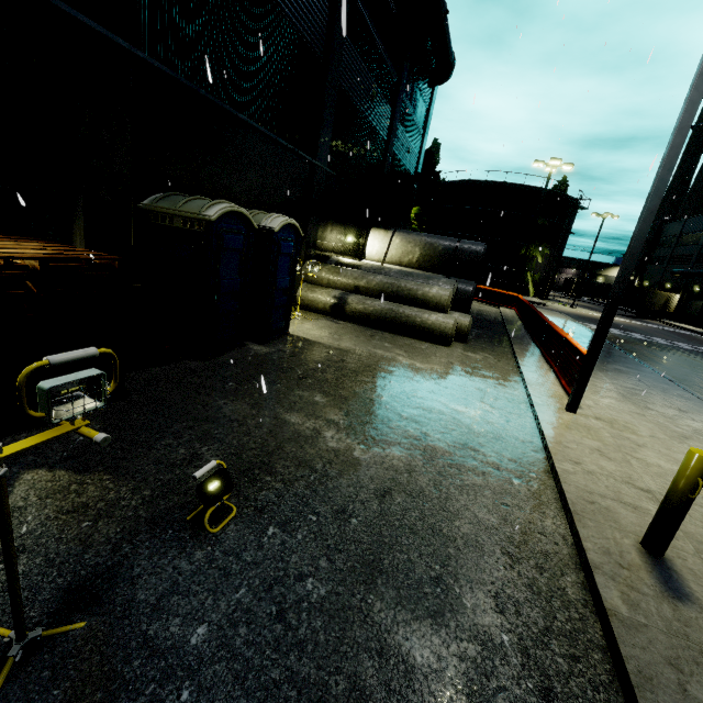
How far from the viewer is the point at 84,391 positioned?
6.38 ft

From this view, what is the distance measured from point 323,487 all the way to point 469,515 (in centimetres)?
168

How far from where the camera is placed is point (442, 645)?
2.58m

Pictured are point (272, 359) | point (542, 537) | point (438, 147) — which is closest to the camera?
point (542, 537)

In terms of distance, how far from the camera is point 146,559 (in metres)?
2.82

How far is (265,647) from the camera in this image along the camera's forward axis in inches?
93.4

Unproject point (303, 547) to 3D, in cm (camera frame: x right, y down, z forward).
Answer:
(-43, 177, 318)

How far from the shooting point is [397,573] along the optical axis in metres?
3.09

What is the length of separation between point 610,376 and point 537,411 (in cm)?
587

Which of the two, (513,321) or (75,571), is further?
(513,321)

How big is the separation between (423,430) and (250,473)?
2.89m

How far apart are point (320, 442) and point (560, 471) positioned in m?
3.40

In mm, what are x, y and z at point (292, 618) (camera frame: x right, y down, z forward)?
(-431, 1962, 2578)

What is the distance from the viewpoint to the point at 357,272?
12.7m

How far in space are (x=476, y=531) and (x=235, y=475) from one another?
106 inches

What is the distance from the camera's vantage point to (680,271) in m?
49.3

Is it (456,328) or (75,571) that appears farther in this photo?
(456,328)

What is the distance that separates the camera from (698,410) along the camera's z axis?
905 centimetres

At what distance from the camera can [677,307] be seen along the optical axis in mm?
50406

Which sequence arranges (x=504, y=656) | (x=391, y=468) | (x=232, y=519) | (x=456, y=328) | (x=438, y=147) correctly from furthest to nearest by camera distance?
(x=438, y=147)
(x=456, y=328)
(x=391, y=468)
(x=232, y=519)
(x=504, y=656)

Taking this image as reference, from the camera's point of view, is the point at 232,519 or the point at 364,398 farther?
the point at 364,398

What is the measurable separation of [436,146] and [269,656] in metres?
51.4

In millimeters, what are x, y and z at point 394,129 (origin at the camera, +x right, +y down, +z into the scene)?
(2347, -12033, 19016)
